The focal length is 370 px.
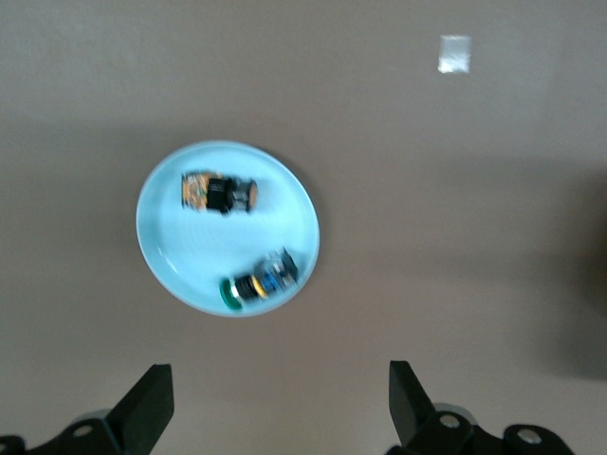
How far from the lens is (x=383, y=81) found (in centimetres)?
33.7

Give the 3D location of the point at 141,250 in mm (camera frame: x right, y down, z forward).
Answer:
(-171, 20, 381)

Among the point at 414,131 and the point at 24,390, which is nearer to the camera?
the point at 414,131

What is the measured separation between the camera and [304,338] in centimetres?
43.1

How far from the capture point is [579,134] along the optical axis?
1.137ft

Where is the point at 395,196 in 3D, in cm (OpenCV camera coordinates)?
(9.1, -3.5, 37.2)

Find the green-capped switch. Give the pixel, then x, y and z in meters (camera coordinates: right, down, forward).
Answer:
(258,282), at (-0.048, 0.050, 0.369)

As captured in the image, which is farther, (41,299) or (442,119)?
(41,299)

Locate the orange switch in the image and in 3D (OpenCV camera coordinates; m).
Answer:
(219, 192), at (-0.081, -0.036, 0.343)

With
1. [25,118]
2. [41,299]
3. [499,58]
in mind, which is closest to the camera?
[499,58]

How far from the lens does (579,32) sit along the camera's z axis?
319 millimetres

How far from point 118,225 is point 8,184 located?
0.12 metres

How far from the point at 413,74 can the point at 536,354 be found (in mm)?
350

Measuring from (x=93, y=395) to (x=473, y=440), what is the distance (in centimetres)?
51.4

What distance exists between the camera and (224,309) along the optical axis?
1.312 feet

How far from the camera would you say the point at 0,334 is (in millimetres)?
441

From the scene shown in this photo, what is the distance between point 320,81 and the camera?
33.9 centimetres

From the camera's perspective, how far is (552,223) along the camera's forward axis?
1.235 feet

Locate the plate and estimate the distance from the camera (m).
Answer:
(180, 253), 0.396 m

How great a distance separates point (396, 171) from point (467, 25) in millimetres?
139
